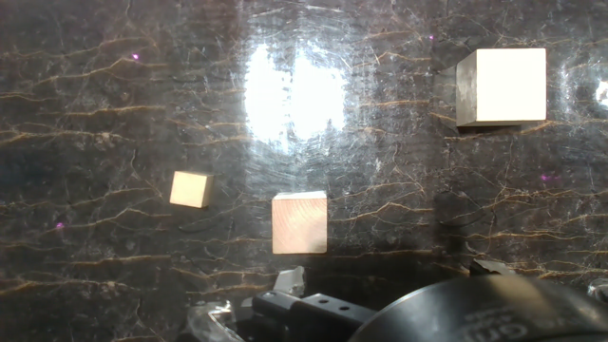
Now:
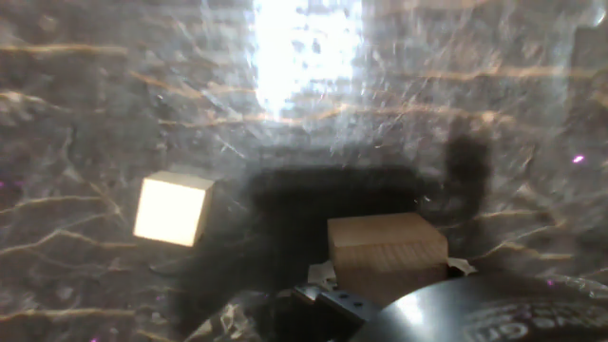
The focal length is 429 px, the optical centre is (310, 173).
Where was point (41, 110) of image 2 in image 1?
[119, 141]
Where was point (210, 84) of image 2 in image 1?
[210, 121]
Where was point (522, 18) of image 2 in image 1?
[380, 74]
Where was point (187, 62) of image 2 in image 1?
[197, 111]
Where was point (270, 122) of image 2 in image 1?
[244, 139]
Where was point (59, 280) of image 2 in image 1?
[127, 238]
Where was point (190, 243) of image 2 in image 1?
[200, 206]
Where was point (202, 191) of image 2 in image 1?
[205, 176]
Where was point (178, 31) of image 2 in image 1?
[192, 95]
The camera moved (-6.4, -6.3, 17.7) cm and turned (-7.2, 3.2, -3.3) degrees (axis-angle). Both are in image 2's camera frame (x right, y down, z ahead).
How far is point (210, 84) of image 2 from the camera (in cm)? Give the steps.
Same point in image 1: (210, 121)
Lens distortion: small
With the camera's turn undone = (210, 121) rotated by (7.2, -3.2, 3.3) degrees = (186, 57)
Parallax in y = 57 - 84 = -27 px
Pixels from centre = 57 - 173 = -116 px
Depth = (focal length * move down - pixels from centre * move ahead) / parallax = (429 * (-6.3) - (-116) * 17.7) / (-27) = (-2702.7 - (-2053.2)) / (-27) = -649.5 / (-27) = 24.1 cm
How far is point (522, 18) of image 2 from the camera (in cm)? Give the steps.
Same point in image 1: (380, 74)
Lens distortion: small
With the camera's turn undone = (380, 74) rotated by (7.2, -3.2, 3.3) degrees = (365, 20)
Parallax in x = 365 - 522 = -157 px
Pixels from centre = 365 - 310 = 55 px
Depth = (focal length * move right - pixels from centre * move ahead) / parallax = (429 * (-6.4) - 55 * 17.7) / (-157) = (-2745.6 - 973.5) / (-157) = -3719.1 / (-157) = 23.7 cm
